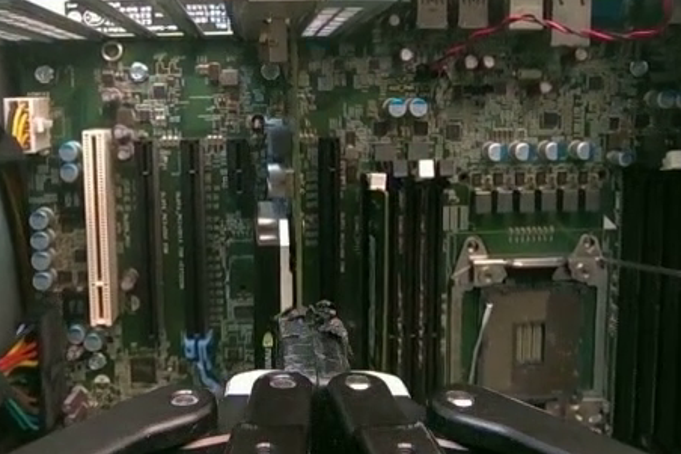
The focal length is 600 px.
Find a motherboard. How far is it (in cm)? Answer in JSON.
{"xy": [377, 172], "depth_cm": 25.4}
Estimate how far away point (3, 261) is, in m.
0.26
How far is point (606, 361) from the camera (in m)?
0.28
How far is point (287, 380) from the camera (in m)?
0.11
